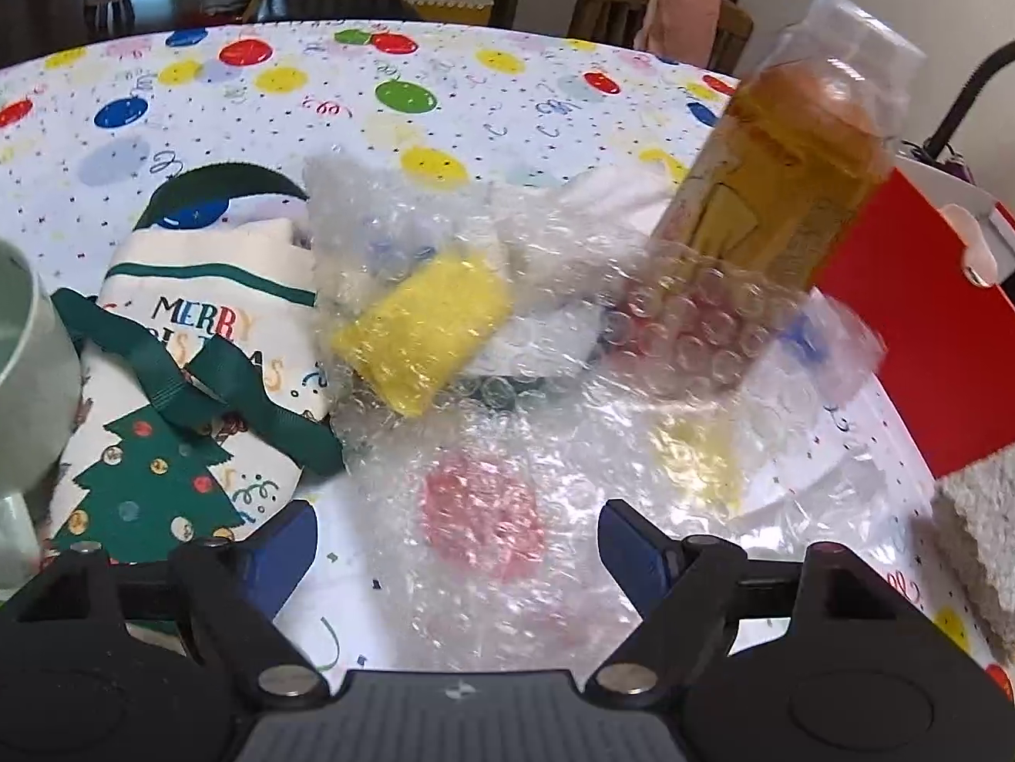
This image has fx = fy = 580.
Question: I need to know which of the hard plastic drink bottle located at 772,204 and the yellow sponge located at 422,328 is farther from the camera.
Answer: yellow sponge

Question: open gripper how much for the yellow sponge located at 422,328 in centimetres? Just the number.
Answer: 4

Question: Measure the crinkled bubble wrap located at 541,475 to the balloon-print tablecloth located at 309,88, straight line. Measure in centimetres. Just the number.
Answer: 30

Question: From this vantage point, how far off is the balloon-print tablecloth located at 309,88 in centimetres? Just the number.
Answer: 35

